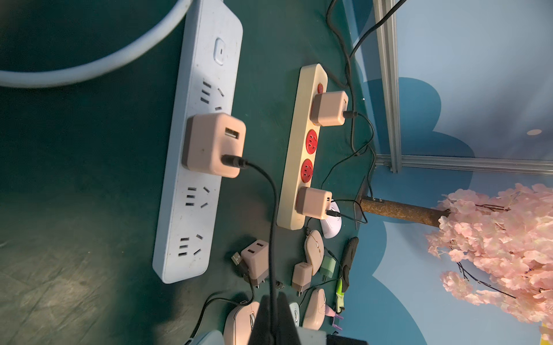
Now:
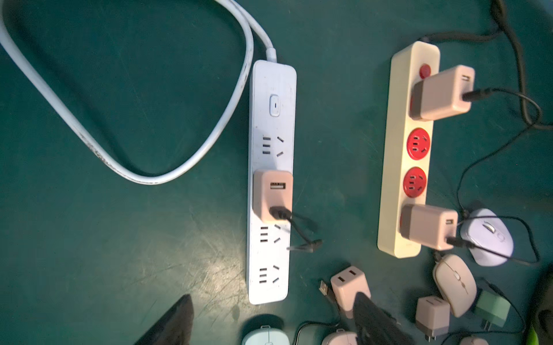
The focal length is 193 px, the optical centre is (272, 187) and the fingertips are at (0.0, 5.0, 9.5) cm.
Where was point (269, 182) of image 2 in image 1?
[224, 127]
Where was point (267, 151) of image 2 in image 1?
[206, 99]
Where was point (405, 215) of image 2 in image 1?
[301, 194]
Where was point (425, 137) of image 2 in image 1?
[315, 138]
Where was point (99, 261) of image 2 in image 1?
out of view
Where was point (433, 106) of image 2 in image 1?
[326, 115]
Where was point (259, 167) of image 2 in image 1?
[198, 113]
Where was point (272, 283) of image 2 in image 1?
[193, 255]
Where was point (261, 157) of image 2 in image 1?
[199, 103]
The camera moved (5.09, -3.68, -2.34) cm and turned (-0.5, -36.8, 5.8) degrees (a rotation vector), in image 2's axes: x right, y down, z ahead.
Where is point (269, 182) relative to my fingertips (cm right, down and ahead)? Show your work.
In image 1: (224, 127)
Lens distortion: small
With the camera's turn undone = (224, 127) rotated by (0.5, 36.8, -5.8) degrees = (347, 121)
Parallax in x = 347 - 269 = 78 px
Pixels from centre = 347 - 272 = 75 px
Depth = (focal length · move right - pixels from centre · move ahead) / parallax = (193 · 5.09 - 75 · (-2.34)) / 78 = (982.37 - (-175.5)) / 78 = 1157.87 / 78 = 14.8 cm
Right of the camera = (x - centre x) · depth / focal length = (269 - 272) · 14.8 / 193 = -0.2 cm
Down from the camera = (y - centre y) · depth / focal length = (182 - 187) · 14.8 / 193 = -0.4 cm
Offset = (right, down, depth) - fingertips = (-0.2, -0.4, 14.8) - (0.0, 5.0, 9.5) = (-0.2, -5.4, 5.3) cm
Would the fingertips close on that exact spot? no
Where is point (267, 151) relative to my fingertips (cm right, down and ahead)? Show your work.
In image 1: (206, 99)
Lens distortion: small
With the camera's turn undone = (206, 99) rotated by (0.5, 36.8, -5.8) degrees = (325, 99)
Parallax in x = 325 - 267 = 58 px
Pixels from centre = 325 - 272 = 53 px
Depth = (focal length · move right - pixels from centre · move ahead) / parallax = (193 · 5.09 - 53 · (-2.34)) / 58 = (982.37 - (-124.02)) / 58 = 1106.39 / 58 = 19.1 cm
Right of the camera ≈ -0.5 cm
Down from the camera ≈ -3.3 cm
Offset = (right, down, depth) - fingertips = (-0.5, -3.3, 19.1) - (0.0, 5.0, 9.5) = (-0.5, -8.3, 9.6) cm
Would the fingertips close on that exact spot? no
